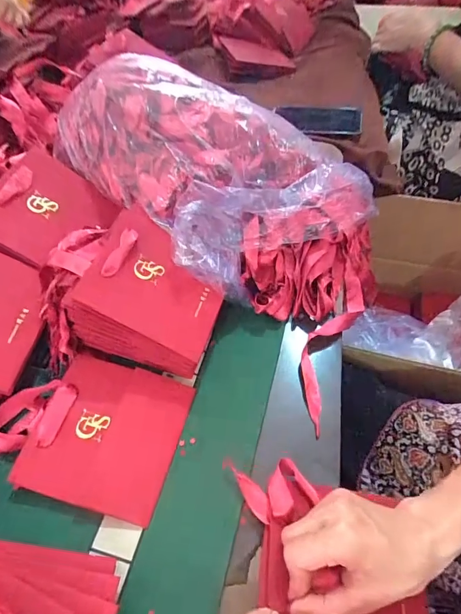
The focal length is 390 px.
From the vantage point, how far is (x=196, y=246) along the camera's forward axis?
435 millimetres

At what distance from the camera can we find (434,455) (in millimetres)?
448

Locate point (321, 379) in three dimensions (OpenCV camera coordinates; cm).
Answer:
(12.0, 9.5, 51.0)

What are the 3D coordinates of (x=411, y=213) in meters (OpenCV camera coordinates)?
(0.354, -0.183, 0.763)

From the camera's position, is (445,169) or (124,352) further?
(445,169)

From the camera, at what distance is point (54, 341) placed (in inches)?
17.48

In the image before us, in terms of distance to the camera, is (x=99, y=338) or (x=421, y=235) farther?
(x=421, y=235)

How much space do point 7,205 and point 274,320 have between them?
34.1cm

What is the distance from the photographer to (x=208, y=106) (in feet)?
1.491

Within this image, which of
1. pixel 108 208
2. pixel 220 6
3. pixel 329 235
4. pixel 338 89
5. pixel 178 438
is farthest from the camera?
pixel 338 89

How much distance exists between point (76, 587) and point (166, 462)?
12.0cm

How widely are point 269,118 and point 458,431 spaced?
43.7 cm

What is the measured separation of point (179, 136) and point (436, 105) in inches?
25.68

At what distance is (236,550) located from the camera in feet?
1.153

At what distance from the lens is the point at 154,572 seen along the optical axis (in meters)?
0.345

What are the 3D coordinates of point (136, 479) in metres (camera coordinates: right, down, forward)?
(-0.091, 0.167, 0.377)

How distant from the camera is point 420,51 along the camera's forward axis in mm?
912

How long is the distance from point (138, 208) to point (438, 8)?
101.5 centimetres

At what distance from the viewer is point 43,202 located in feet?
1.563

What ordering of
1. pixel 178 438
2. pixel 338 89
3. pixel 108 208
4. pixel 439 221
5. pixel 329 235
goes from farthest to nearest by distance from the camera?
pixel 338 89
pixel 439 221
pixel 108 208
pixel 329 235
pixel 178 438

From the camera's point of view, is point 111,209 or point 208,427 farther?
point 111,209

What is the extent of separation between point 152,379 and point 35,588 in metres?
0.199

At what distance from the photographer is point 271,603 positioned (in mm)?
308
